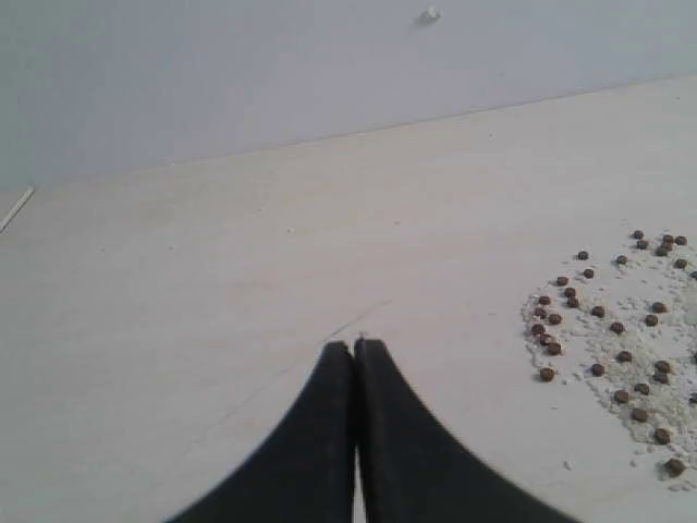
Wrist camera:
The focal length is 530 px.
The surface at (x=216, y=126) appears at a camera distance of 68.5 centimeters.
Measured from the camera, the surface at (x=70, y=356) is 42.1 centimeters away.
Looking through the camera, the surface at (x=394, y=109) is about 69.2 centimeters away.
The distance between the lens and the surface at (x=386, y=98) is 68.2 centimeters.
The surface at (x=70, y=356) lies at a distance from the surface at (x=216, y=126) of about 35.6 centimeters.
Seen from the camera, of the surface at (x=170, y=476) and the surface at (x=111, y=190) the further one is the surface at (x=111, y=190).
